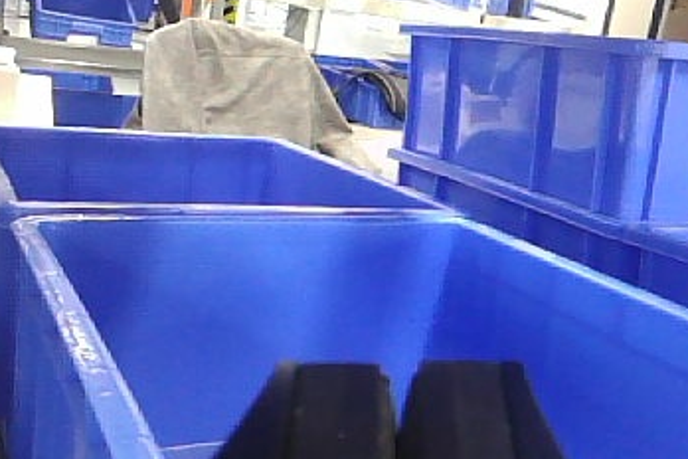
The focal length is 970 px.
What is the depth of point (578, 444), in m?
0.547
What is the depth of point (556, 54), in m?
0.931
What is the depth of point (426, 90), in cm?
115.2
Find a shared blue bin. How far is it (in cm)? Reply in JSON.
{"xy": [663, 131], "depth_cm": 84.3}
